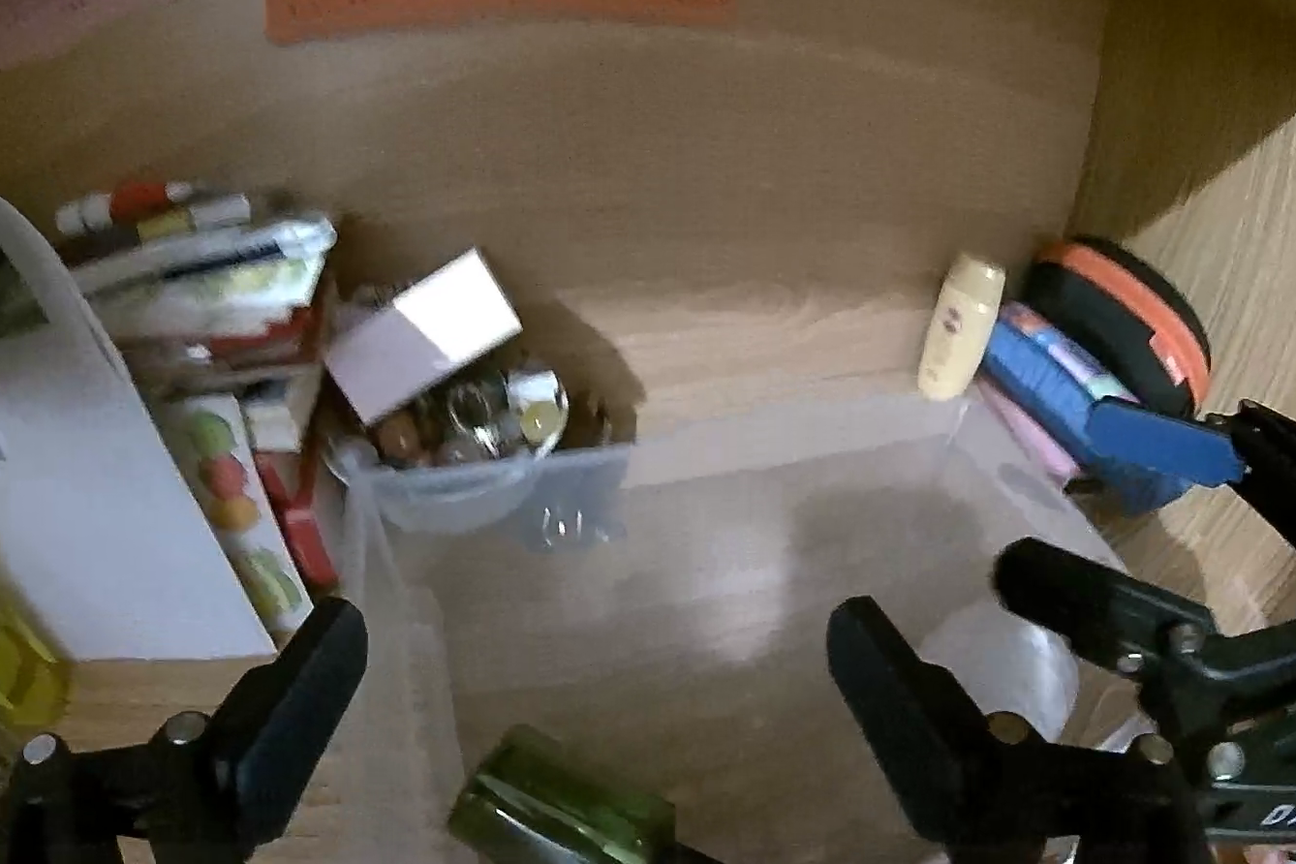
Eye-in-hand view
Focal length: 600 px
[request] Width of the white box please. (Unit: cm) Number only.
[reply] 3.6
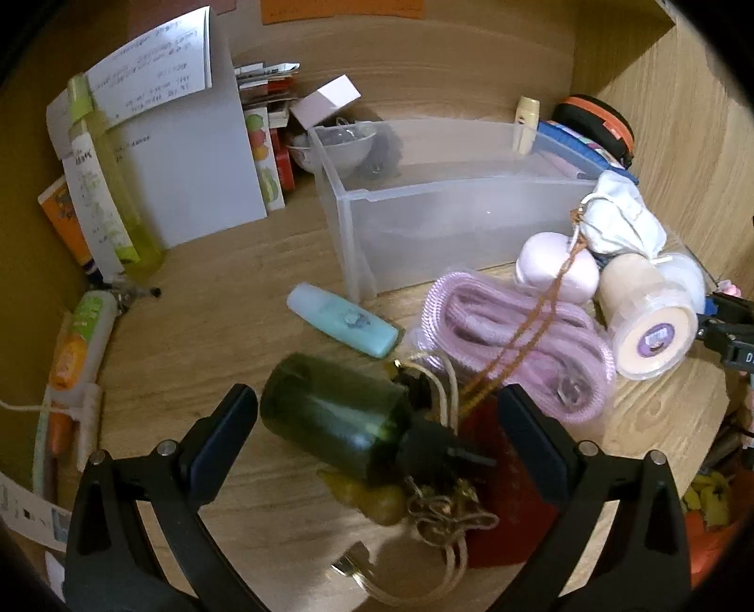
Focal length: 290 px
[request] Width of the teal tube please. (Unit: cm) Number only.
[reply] 2.3
